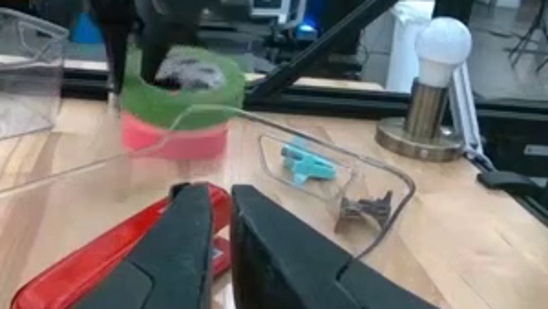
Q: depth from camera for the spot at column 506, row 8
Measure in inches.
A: I'd say 178.3 inches.
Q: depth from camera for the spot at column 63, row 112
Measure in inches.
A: I'd say 26.3 inches.
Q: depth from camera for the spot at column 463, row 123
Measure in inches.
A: I'd say 29.0 inches.
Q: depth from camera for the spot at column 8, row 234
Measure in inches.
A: I'd say 16.8 inches.
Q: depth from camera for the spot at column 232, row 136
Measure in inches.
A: I'd say 26.9 inches.
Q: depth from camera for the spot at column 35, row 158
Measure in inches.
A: I'd say 21.6 inches.
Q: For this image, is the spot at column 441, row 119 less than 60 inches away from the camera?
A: Yes.
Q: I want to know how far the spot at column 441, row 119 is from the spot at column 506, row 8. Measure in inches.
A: Around 165.3 inches, point to point.
